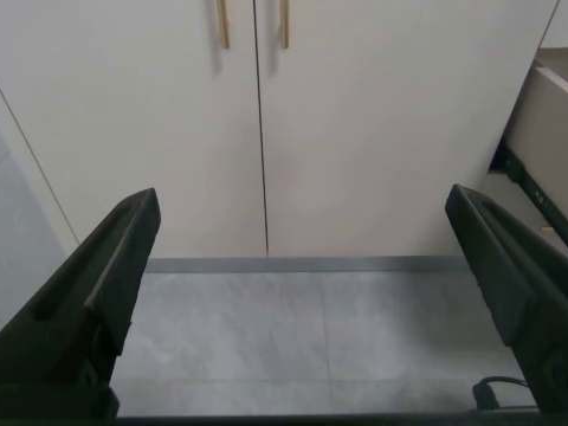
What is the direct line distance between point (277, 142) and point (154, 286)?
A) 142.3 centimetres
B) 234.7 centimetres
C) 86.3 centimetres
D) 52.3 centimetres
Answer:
D) 52.3 centimetres
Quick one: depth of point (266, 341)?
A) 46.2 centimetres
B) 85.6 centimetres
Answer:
B) 85.6 centimetres
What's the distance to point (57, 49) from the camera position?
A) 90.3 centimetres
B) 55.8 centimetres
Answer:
B) 55.8 centimetres
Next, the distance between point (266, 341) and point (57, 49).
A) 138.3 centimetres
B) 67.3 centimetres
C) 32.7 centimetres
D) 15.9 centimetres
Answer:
B) 67.3 centimetres
